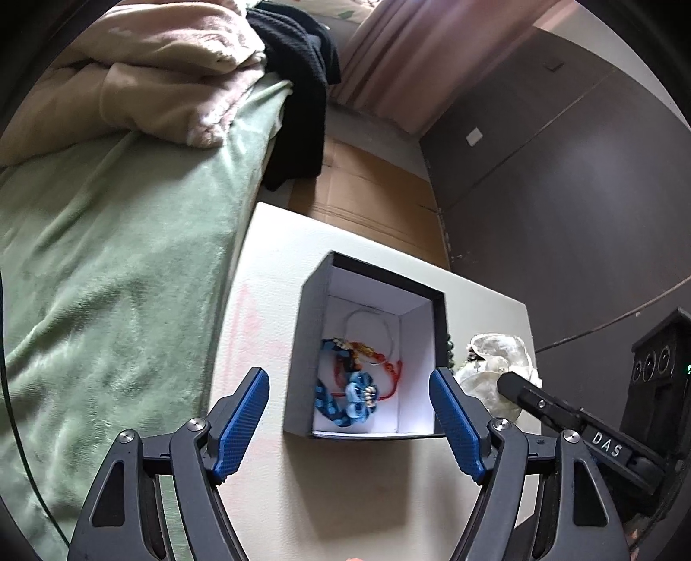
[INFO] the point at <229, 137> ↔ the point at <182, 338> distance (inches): 9.4
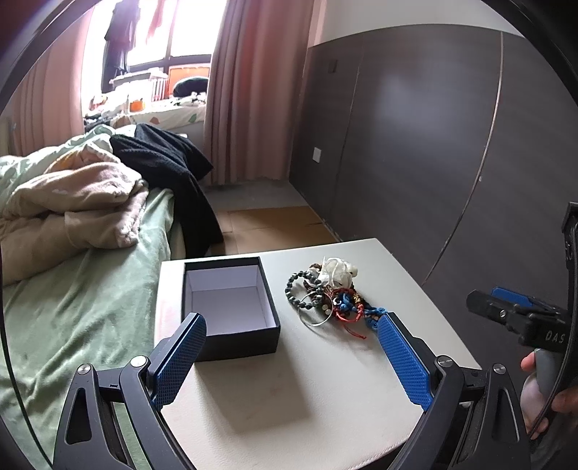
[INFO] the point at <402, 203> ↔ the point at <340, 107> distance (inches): 26.7
